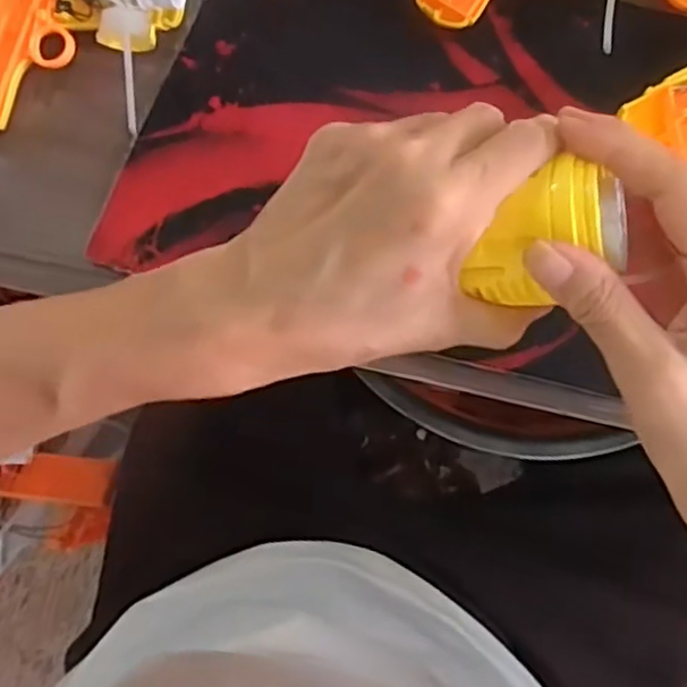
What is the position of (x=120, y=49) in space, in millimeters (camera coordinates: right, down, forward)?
(-126, -170, 392)

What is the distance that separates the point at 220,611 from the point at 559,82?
1.126 feet

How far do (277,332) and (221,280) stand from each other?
2.6cm

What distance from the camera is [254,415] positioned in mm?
516

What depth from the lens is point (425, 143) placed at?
0.742ft

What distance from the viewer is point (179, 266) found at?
0.830 ft

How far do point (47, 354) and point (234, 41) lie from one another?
0.794 ft

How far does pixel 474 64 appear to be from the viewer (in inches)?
15.22

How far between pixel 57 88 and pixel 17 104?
24mm

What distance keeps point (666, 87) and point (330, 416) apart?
34.5 cm

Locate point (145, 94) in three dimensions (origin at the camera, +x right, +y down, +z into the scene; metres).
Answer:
(-0.112, -0.146, 0.399)

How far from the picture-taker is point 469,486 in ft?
1.943

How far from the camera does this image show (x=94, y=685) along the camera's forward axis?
0.405 m

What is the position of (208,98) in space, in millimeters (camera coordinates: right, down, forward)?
(-77, -145, 400)

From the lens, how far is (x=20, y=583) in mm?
1145

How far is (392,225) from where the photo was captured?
0.220m

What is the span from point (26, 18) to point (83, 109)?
0.059 meters

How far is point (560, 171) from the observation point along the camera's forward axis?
232mm
